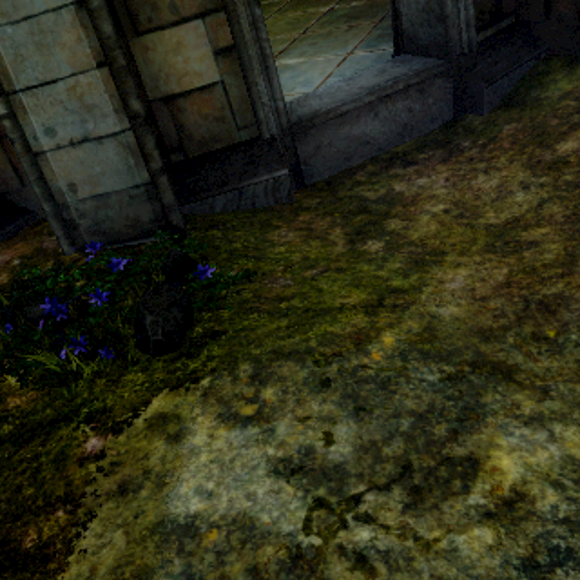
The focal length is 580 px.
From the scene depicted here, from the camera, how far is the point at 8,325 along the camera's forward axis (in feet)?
12.1

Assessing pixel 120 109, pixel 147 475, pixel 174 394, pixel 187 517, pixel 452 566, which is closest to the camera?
pixel 452 566

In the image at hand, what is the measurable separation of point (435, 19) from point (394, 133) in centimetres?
99

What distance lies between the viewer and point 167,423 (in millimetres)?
2803

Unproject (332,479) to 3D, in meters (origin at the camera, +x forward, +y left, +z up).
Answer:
(2.34, -0.18, -0.79)

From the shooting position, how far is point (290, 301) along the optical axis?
3504 mm

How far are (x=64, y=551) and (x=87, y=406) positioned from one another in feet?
2.82

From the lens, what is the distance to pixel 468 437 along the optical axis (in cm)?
242

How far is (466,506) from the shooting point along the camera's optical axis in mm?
2143

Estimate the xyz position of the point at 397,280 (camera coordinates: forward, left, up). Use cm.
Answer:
(357, -66, 4)

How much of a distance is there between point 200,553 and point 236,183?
323cm

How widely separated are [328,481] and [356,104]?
3712 millimetres

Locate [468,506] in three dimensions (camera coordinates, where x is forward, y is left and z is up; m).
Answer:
(2.14, -0.68, -0.83)

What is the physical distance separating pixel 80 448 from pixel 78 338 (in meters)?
0.80

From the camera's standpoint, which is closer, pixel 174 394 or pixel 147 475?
pixel 147 475

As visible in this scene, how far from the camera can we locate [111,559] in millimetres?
2253

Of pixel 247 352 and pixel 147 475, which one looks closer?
pixel 147 475

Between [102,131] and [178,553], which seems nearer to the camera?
[178,553]

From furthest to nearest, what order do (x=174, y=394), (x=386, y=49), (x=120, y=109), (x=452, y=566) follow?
(x=386, y=49) → (x=120, y=109) → (x=174, y=394) → (x=452, y=566)

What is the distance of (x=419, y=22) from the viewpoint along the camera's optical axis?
5.47 m

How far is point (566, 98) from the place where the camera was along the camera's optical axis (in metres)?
5.05

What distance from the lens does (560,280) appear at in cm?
330

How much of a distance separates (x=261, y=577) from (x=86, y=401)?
4.94ft
